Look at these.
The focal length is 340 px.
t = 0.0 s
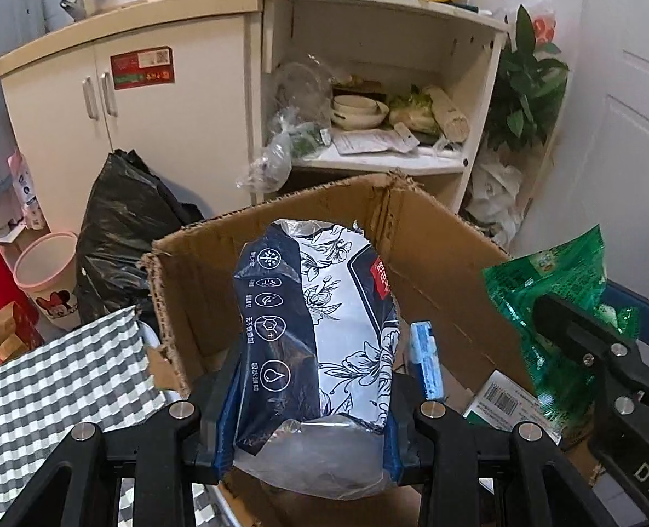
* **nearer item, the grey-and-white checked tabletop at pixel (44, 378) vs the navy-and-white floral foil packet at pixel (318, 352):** The navy-and-white floral foil packet
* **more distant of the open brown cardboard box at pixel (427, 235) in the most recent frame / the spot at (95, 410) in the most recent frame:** The open brown cardboard box at pixel (427, 235) in the most recent frame
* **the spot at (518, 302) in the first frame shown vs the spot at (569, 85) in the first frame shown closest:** The spot at (518, 302) in the first frame shown
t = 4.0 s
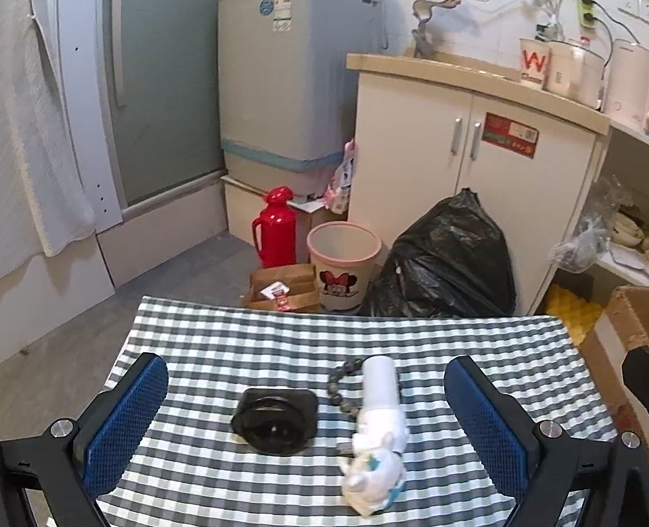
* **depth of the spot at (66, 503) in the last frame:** 0.038 m
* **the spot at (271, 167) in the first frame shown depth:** 0.610 m
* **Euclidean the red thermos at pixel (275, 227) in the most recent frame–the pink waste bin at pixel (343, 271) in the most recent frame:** 0.256 m
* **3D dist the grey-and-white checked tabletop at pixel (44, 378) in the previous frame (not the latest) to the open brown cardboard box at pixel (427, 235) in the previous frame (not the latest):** 0.377 m
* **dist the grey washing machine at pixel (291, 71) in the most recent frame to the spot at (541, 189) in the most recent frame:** 0.776 m
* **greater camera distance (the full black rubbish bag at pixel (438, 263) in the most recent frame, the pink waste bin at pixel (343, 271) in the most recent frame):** The pink waste bin
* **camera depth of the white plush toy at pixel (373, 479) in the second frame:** 0.199 m
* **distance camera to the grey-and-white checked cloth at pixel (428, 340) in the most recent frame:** 0.380 m
